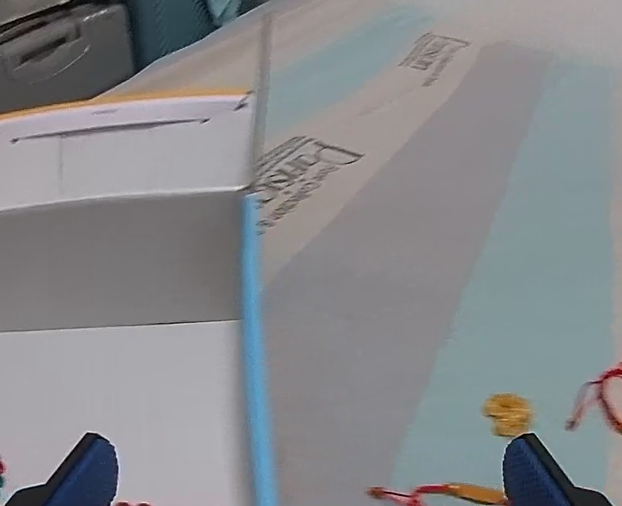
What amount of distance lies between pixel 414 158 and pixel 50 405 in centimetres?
49.6

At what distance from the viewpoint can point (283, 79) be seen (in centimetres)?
79.7

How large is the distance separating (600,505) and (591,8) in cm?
119.1

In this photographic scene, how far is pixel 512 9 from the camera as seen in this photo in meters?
0.981

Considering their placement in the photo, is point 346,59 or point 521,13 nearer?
point 346,59

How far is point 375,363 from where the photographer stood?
34.0 centimetres

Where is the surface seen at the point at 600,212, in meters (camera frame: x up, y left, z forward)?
(0.061, -0.369, 0.536)

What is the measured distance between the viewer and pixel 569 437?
0.946ft

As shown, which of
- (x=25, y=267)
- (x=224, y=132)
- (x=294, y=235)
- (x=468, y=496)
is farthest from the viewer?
(x=224, y=132)

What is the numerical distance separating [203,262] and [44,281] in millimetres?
124

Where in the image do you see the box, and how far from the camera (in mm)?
(254, 346), 206 mm

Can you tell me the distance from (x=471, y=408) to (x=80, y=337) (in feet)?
0.988

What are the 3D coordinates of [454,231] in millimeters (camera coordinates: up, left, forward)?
(24, -146, 477)

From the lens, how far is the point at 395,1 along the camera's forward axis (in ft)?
3.636

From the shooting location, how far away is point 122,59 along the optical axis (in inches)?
35.55

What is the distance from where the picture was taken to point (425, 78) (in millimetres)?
840

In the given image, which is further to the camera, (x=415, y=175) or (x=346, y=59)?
(x=346, y=59)

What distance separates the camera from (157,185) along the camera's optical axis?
50.3 cm
